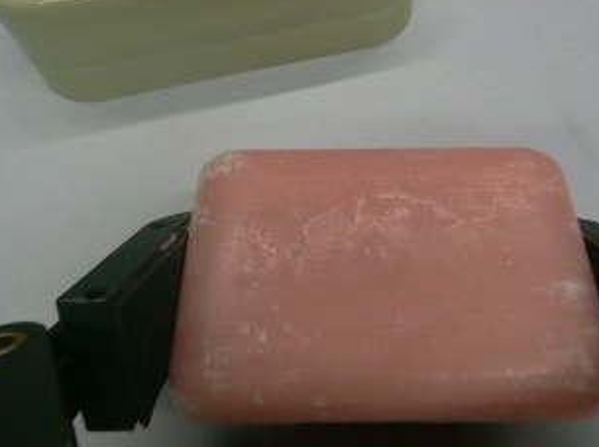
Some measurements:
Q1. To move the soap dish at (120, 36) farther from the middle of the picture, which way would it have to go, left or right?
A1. Left.

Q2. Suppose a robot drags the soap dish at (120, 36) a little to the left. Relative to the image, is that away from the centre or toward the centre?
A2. Away from the centre.

